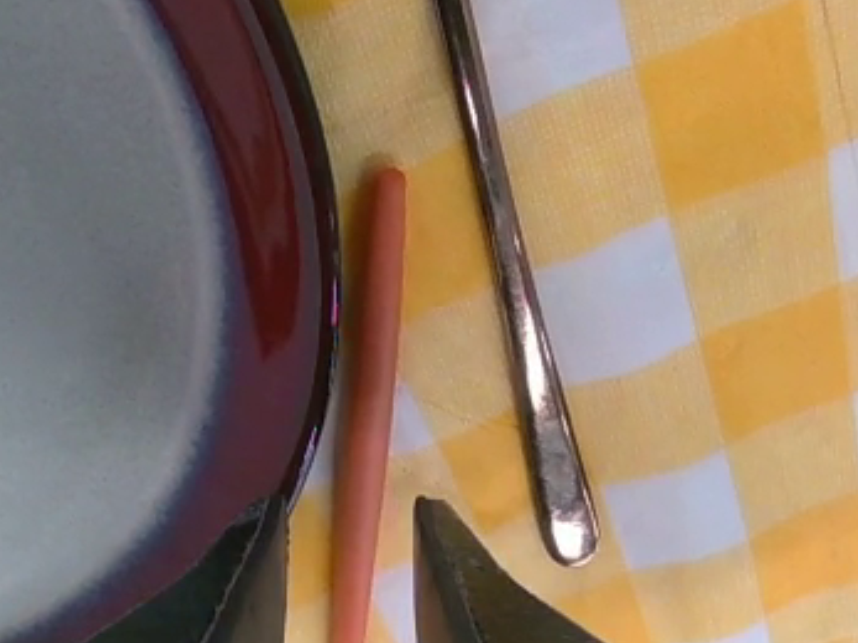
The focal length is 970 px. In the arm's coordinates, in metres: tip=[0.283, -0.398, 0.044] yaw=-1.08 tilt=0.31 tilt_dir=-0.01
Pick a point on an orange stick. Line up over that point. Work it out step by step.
Orange stick: pixel (372, 347)
Going straight down, the gripper lands at: (332, 443)
Offset right in the picture ~ 0.007 m
Offset up in the picture ~ 0.019 m
Picture right, in the arm's axes = (cos(yaw), sin(yaw)) = (cos(-1.08), sin(-1.08)) = (0.471, -0.882)
Picture up, in the arm's axes = (-sin(yaw), cos(yaw)) = (0.882, 0.471)
Move = offset right * picture right + offset up * picture up = 0.007 * (0.471, -0.882) + 0.019 * (0.882, 0.471) = (0.020, 0.003) m
New position = tip + move = (0.283, -0.398) + (0.020, 0.003) = (0.303, -0.395) m
Length of the move = sqrt(0.020**2 + 0.003**2) = 0.02022 m
Lined up before the move (within 0.02 m)? 0.02022 >= 0.02, so no
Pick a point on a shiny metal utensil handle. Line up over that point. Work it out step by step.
Shiny metal utensil handle: pixel (564, 508)
Going straight down, the gripper lands at: (332, 443)
Offset right in the picture ~ 0.044 m
Offset up in the picture ~ -0.021 m
Picture right, in the arm's axes = (cos(yaw), sin(yaw)) = (cos(-1.08), sin(-1.08)) = (0.471, -0.882)
Picture up, in the arm's axes = (-sin(yaw), cos(yaw)) = (0.882, 0.471)
Move = offset right * picture right + offset up * picture up = 0.044 * (0.471, -0.882) + (-0.021) * (0.882, 0.471) = (0.002, -0.049) m
New position = tip + move = (0.283, -0.398) + (0.002, -0.049) = (0.285, -0.447) m
Length of the move = sqrt(0.002**2 + (-0.049)**2) = 0.049 m
Lined up before the move (within 0.02 m)? 0.049 >= 0.02, so no
